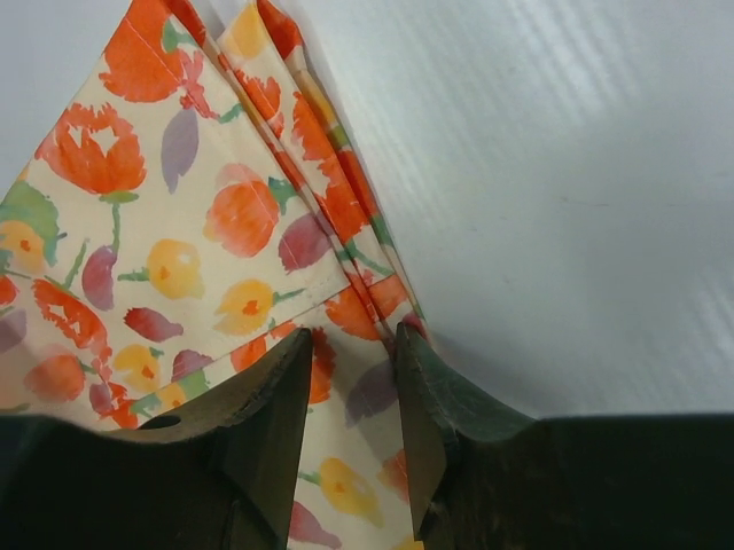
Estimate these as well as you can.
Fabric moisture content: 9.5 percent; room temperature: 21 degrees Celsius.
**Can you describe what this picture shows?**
Two dark gripper fingers are positioned over a folded, flower-patterned cloth lying on a smooth, pale grey surface.

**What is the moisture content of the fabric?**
9.5 percent

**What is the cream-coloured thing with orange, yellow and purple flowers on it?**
It is a piece of folded floral fabric.

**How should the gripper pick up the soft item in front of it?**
Pinch a folded edge and lift gently.

**What is the Euclidean distance between the cloth at pixel (172, 252) and the point at (603, 244)? (in millimeters) Roughly is fine.**
~142 millimetres.

